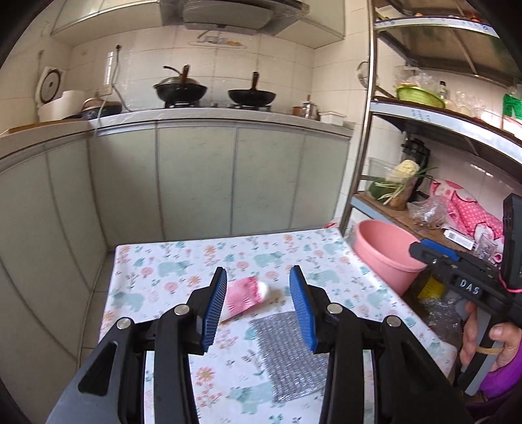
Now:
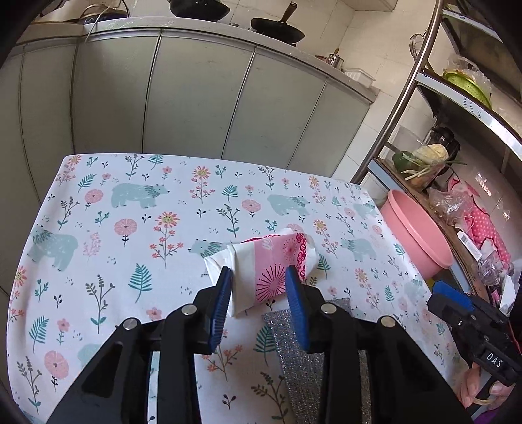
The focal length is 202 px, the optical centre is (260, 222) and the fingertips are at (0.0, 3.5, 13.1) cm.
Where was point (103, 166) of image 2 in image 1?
[148, 252]
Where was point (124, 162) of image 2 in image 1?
[161, 249]
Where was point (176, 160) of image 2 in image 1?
[193, 244]
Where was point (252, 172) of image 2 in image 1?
[242, 243]
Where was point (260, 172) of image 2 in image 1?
[247, 241]
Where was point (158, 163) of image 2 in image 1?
[182, 247]
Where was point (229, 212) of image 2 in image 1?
[229, 271]
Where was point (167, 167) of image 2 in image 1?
[188, 249]
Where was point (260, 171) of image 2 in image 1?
[248, 240]
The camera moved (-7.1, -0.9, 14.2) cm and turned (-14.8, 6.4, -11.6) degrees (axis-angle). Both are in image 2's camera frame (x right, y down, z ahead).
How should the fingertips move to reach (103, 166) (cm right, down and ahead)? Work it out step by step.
Match in image 1: (148, 252)
Lens distortion: too large to triangulate
Depth by eye ~ 18.6 cm
Right of the camera ~ -19.3 cm
Down from the camera ~ -6.9 cm
From the fingertips = (right, down, depth) - fingertips = (-19.3, -6.9, 18.6) - (0.0, 3.5, 13.1) = (-19.3, -10.4, 5.5) cm
Is that point where the fingertips would close? no
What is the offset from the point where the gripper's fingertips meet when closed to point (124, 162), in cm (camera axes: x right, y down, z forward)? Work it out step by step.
Match in image 1: (161, 249)
Lens distortion: too large to triangulate
Depth by eye ~ 20.2 cm
Right of the camera ~ -16.9 cm
Down from the camera ~ -7.4 cm
From the fingertips = (right, down, depth) - fingertips = (-16.9, -7.4, 20.2) - (0.0, 3.5, 13.1) = (-16.9, -10.9, 7.1) cm
Is that point where the fingertips would close? no
